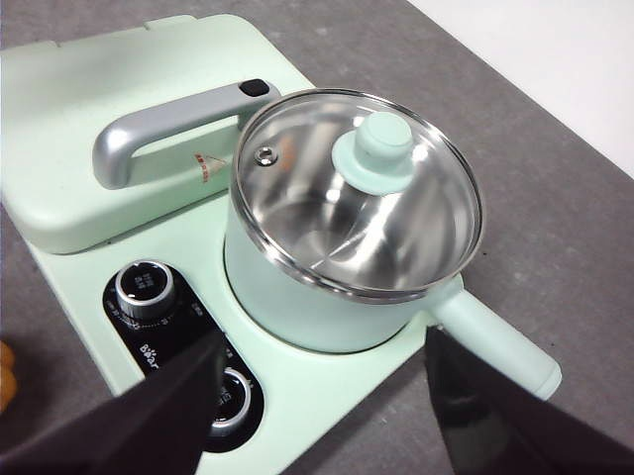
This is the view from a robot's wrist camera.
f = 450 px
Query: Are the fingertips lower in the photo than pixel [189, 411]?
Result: no
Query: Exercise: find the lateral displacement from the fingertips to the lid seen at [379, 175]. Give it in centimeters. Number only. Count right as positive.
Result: 3.0
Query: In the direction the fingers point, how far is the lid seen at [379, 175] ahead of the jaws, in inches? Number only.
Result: 5.4
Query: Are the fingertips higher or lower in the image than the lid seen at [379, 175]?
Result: lower
